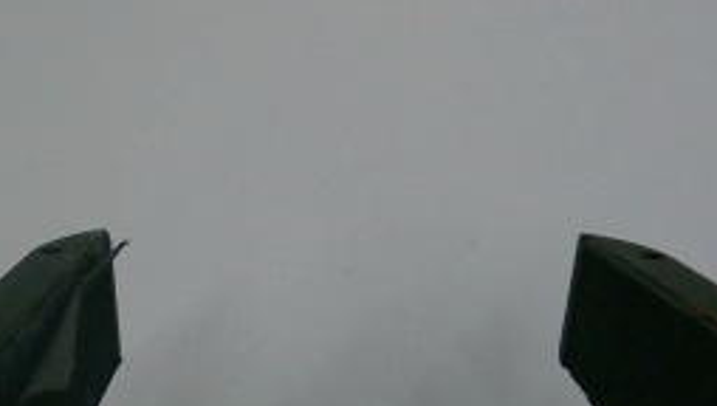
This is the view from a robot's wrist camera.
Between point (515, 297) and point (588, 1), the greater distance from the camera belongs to point (588, 1).
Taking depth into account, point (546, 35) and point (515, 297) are 109 mm apart.
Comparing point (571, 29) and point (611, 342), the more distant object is point (571, 29).
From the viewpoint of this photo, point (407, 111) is 199 mm away.
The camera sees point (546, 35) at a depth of 222 mm.
